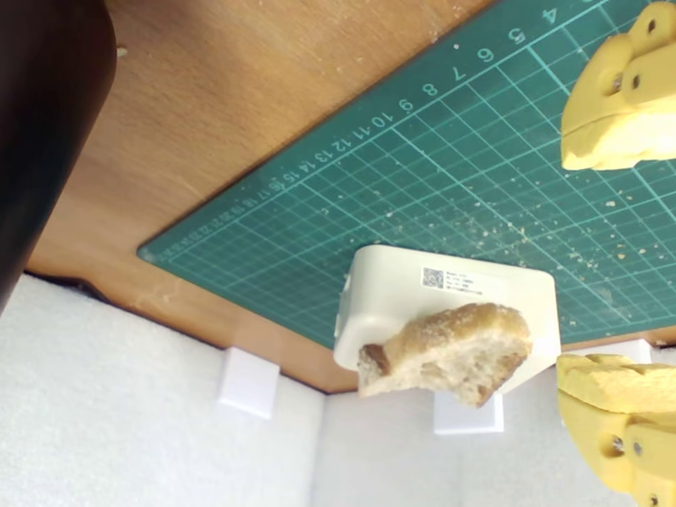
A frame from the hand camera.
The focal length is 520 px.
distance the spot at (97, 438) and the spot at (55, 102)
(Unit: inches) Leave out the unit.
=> 16.7
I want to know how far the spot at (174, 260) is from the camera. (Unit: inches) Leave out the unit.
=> 17.9
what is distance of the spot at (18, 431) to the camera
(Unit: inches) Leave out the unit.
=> 18.0
